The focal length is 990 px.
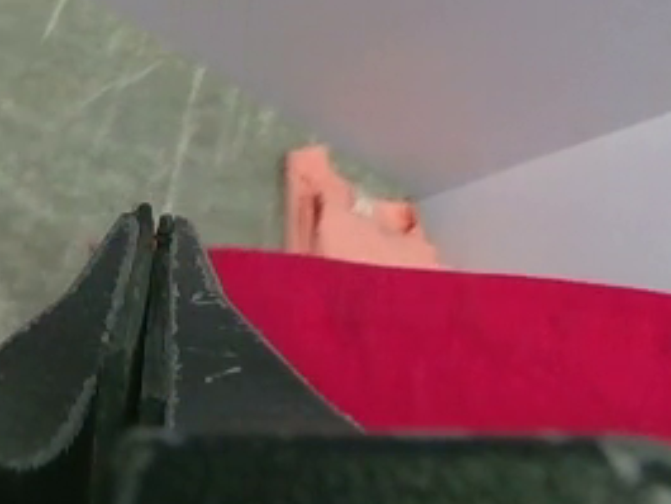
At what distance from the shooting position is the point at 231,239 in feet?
2.629

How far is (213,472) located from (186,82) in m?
0.795

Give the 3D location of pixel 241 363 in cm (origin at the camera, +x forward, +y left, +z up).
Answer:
(9.1, 0.9, -1.0)

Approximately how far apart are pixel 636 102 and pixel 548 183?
0.123 m

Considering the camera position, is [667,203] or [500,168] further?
[500,168]

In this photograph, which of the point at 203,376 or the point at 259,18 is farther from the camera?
the point at 259,18

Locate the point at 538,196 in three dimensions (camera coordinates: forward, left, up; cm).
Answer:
(103.1, -20.0, 5.8)

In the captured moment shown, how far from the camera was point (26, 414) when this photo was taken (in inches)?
2.97

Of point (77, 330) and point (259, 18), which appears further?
point (259, 18)

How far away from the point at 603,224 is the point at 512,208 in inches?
3.84

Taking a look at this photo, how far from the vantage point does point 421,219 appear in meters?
1.101

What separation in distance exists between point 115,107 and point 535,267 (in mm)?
475

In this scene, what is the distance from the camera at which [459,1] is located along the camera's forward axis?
785 millimetres

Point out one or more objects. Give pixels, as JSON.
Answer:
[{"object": "red shirt", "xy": [608, 391]}]

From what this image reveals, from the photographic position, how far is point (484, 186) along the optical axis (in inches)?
42.07

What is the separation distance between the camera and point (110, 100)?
2.359 ft

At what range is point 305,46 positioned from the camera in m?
0.822

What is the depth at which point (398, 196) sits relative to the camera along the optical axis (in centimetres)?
107.0
